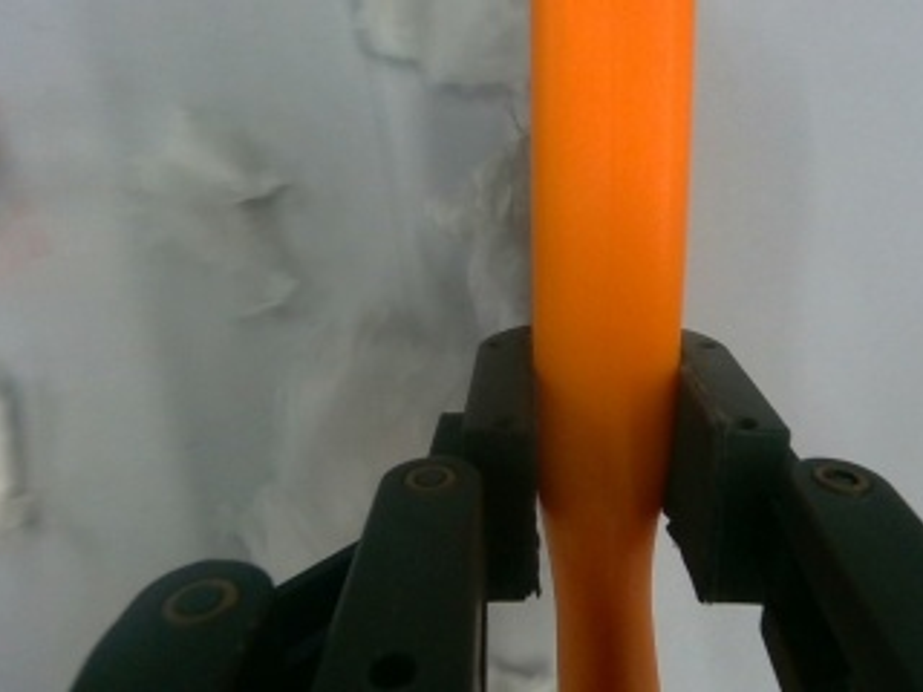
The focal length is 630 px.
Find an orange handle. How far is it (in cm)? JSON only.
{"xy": [610, 289], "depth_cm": 8.5}
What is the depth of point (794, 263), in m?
0.166
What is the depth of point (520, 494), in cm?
7.8
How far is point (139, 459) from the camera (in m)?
0.155
